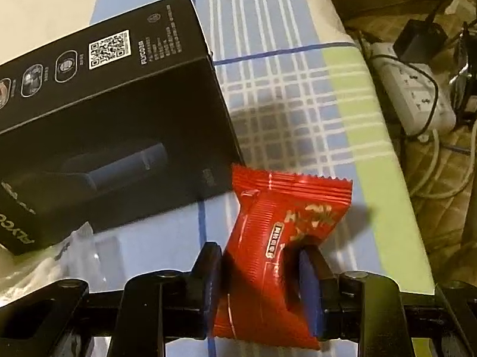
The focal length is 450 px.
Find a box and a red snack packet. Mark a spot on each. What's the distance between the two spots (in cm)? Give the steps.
Box: pixel (106, 127), depth ≈ 15.0 cm
Red snack packet: pixel (289, 210), depth ≈ 14.1 cm
Difference across the image ≈ 6.9 cm
Depth difference = 15.0 − 14.1 = 0.9 cm
Straight-line distance = √(difference across the image² + depth difference²) = √(6.9² + 0.9²) = 7.0 cm
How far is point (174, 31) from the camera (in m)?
0.151
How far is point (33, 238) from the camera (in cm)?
18.7
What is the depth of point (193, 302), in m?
0.095
